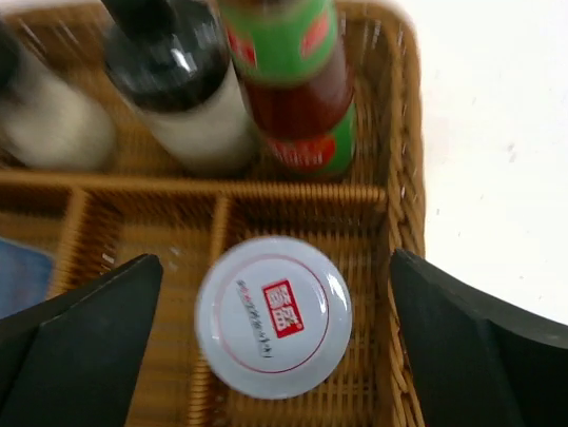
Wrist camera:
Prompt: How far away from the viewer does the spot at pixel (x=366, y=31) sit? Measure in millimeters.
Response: About 254 mm from the camera.

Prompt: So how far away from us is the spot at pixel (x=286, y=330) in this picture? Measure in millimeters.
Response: I'd say 159 mm.

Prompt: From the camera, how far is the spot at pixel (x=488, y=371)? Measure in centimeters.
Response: About 7.7 cm from the camera.

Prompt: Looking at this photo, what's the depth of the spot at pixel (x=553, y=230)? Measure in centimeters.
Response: Depth: 25.9 cm.

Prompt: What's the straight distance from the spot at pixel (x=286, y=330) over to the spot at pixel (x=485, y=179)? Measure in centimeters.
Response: approx 18.7 cm

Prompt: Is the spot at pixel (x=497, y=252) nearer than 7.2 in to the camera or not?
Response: No.

